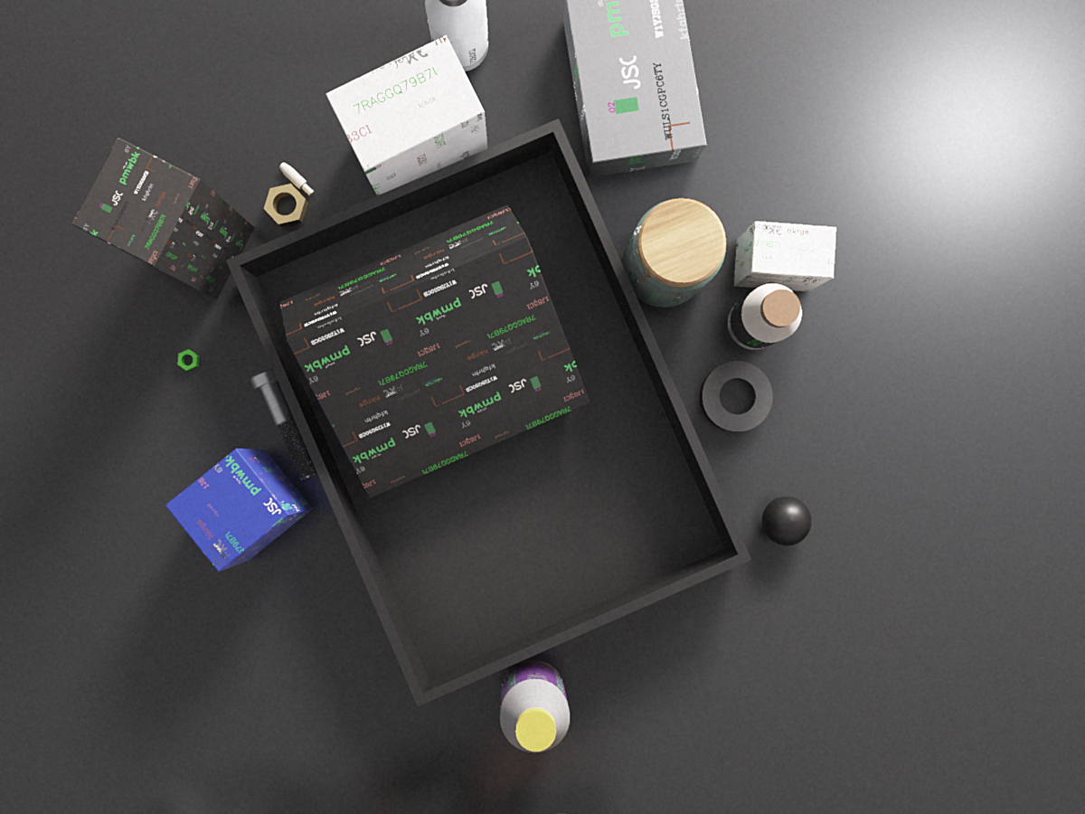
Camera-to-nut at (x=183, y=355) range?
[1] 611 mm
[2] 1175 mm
2
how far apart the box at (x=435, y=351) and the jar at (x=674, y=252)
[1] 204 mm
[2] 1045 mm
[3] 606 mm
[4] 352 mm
1
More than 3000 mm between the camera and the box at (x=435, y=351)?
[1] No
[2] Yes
1
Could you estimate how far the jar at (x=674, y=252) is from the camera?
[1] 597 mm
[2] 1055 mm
2
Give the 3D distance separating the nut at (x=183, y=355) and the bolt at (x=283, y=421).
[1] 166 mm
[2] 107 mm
2
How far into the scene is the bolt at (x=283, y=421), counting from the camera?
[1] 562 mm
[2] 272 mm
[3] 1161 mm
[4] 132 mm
3
